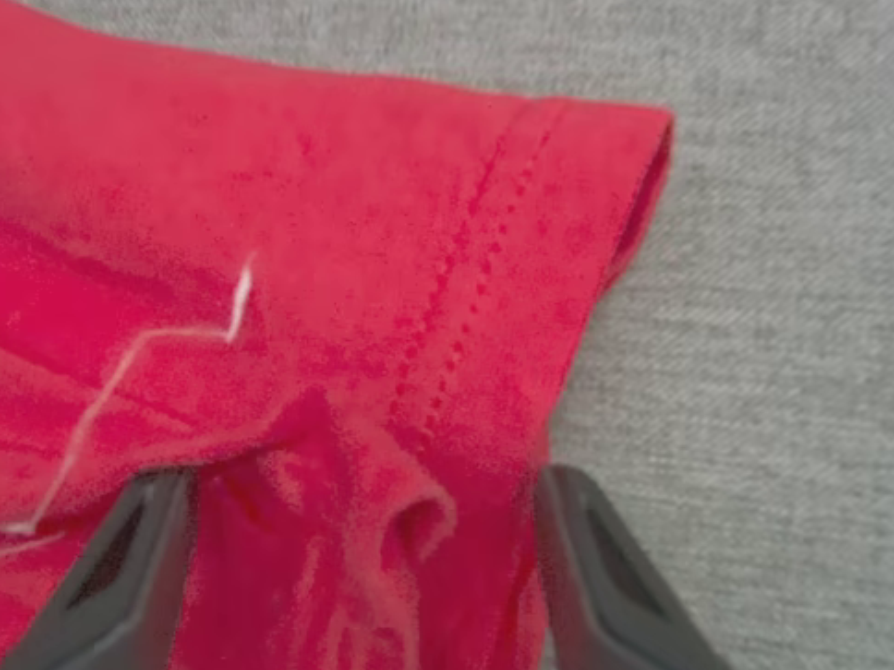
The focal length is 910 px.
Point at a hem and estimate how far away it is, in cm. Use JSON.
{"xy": [523, 222], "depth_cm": 10.6}
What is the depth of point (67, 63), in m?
0.126
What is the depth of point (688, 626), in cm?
8.0
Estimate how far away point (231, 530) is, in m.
0.114
